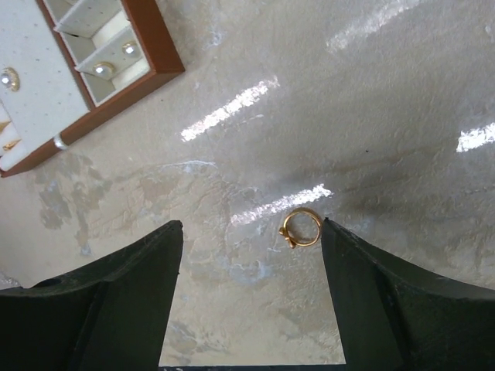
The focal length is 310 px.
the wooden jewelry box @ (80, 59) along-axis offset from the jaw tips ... 9.7 cm
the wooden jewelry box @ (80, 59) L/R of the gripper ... Left
